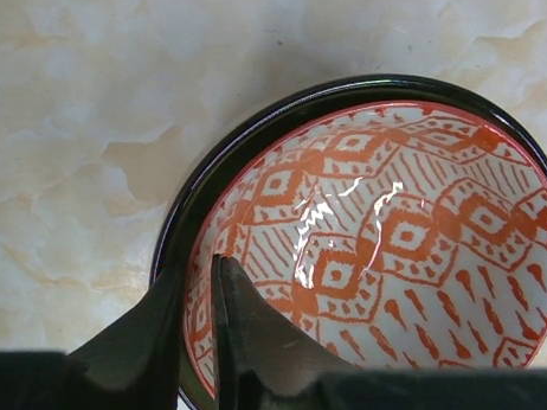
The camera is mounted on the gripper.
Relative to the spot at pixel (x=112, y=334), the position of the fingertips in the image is higher.
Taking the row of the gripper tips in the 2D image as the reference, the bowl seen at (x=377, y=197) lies above it.
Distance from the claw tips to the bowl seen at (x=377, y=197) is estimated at 2.4 inches.
